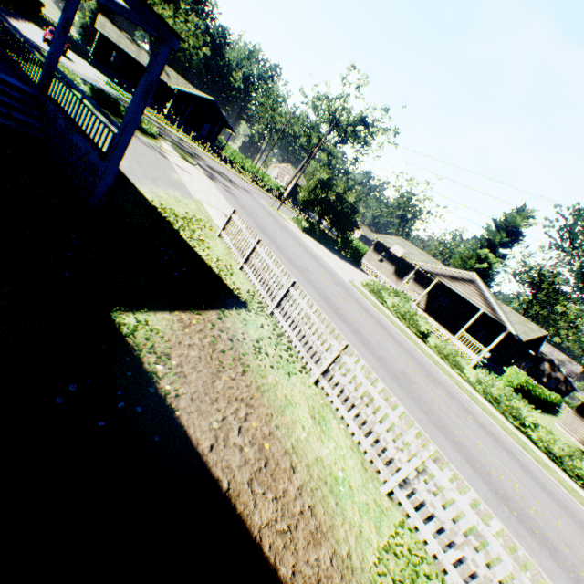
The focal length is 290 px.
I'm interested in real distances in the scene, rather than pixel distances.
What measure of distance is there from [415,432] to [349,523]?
186 cm

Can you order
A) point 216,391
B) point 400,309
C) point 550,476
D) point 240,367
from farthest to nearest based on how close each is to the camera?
point 400,309 > point 550,476 > point 240,367 > point 216,391

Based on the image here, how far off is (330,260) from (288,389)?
2186 centimetres

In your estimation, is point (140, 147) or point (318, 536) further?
point (140, 147)

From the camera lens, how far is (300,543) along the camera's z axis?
3.58 meters

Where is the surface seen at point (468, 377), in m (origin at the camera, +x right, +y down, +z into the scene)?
(11.24, 5.43, 18.59)

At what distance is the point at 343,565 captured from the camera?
3682 millimetres

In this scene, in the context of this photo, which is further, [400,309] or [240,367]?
[400,309]

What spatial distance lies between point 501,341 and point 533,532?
25.4 m

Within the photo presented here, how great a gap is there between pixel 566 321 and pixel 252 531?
99.4 meters

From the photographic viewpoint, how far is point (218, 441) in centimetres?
405

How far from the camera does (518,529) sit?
7.21m

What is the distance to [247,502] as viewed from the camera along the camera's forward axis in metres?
3.59

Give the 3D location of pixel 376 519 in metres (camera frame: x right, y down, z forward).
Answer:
(1.34, 3.61, 4.63)

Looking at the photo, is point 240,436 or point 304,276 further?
point 304,276

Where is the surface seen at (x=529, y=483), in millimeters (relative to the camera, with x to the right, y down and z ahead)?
(8516, 6849, 10461)

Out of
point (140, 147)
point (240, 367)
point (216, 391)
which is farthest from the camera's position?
point (140, 147)

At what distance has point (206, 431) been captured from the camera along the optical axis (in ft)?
13.3

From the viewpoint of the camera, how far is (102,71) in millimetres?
46531

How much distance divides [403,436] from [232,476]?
322cm

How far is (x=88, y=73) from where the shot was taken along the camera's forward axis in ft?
104

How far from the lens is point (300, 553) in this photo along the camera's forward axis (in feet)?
11.4

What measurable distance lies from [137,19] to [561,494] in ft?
69.4
